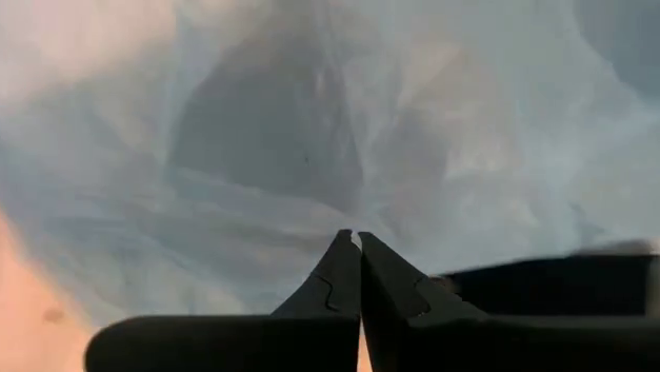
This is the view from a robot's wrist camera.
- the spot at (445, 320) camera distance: 6 cm
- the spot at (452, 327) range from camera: 4 cm
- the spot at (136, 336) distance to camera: 3 cm
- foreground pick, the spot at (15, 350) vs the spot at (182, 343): the spot at (182, 343)
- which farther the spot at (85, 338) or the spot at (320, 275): the spot at (85, 338)
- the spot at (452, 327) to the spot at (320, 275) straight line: 4 cm
